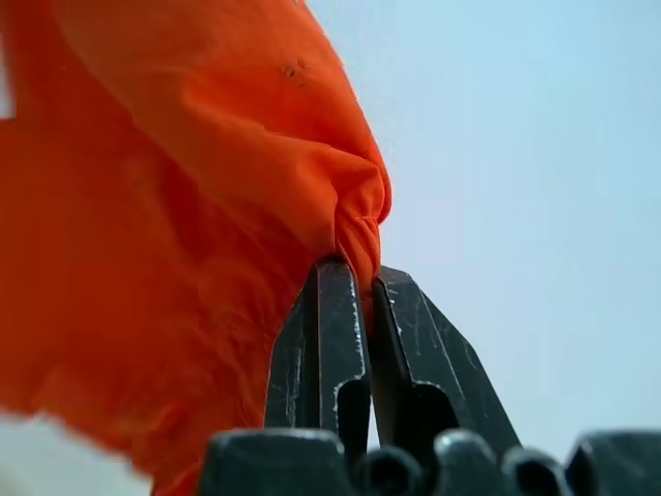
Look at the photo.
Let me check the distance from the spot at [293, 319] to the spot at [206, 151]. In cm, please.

~4.8cm.

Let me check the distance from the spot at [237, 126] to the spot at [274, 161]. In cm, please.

~1.4cm.

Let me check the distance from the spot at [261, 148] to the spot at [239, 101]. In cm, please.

~1.7cm.

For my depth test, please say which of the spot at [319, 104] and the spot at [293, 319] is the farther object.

The spot at [319, 104].

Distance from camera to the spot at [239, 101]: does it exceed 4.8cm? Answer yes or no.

Yes.

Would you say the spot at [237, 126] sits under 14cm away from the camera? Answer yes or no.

Yes.

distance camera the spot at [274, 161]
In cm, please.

~8.9cm.

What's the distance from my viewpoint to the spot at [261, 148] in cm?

~9.1cm.

